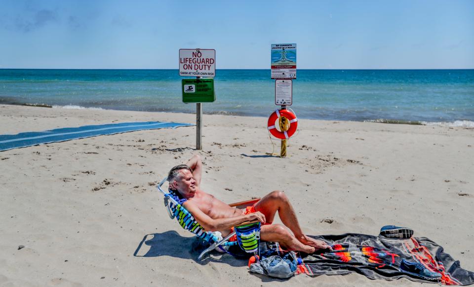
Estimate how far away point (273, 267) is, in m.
3.06
